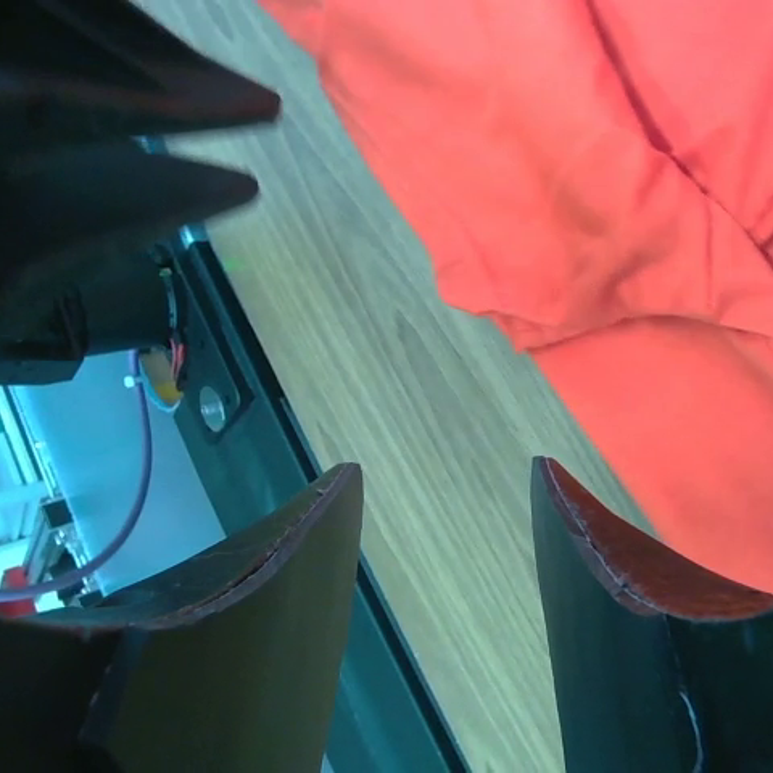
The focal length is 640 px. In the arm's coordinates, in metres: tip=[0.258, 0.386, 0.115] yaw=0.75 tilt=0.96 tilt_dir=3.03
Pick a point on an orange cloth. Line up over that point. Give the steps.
Orange cloth: at (709, 205)
Spot straight below the gripper: (624, 410)
Offset right in the picture ≈ 0.030 m
Offset up in the picture ≈ 0.062 m
Picture right, in the arm's axes = (cos(yaw), sin(yaw)) = (cos(0.75), sin(0.75)) = (0.732, 0.682)
Picture up, in the arm's axes = (-sin(yaw), cos(yaw)) = (-0.682, 0.732)
Move = offset right × picture right + offset up × picture up = 0.030 × (0.732, 0.682) + 0.062 × (-0.682, 0.732) = (-0.020, 0.066) m
Goal = tip + move = (0.258, 0.386) + (-0.020, 0.066) = (0.238, 0.452) m
Distance to move = √((-0.020)² + 0.066²) = 0.069 m
Lined up to begin with (within 0.02 m)? 0.069 ≥ 0.02, so no
